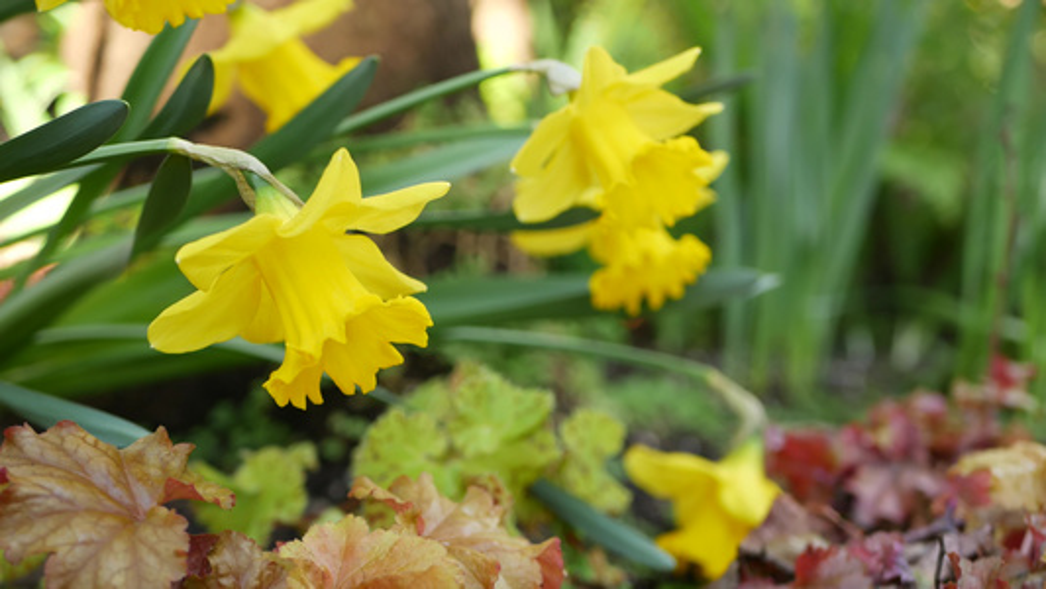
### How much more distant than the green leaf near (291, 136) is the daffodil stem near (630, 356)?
11.0 centimetres

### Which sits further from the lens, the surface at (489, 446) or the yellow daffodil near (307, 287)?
The surface at (489, 446)

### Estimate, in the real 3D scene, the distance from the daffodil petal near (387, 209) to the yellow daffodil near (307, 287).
3.1 centimetres

